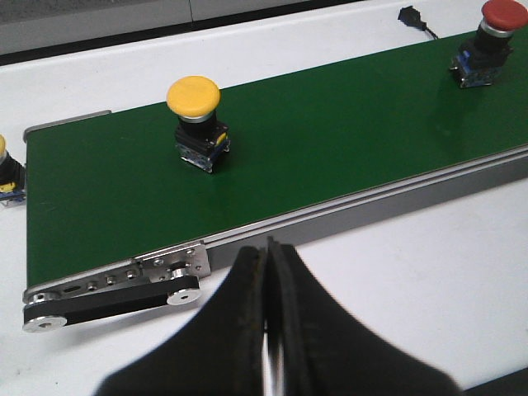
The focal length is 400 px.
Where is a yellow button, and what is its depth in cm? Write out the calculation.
Pixel: (193, 96)
Opposite edges: (167, 96), (219, 96)
Span in the image = 219 - 167 = 52 px
Real span ≈ 3.7 cm
Depth = focal length * real span / span in the image = 400 * 3.7 / 52 = 28.5 cm
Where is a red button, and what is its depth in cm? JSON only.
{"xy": [506, 16], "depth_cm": 33.7}
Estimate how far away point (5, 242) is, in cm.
38.4
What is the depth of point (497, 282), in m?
0.358
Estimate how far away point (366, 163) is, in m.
0.345
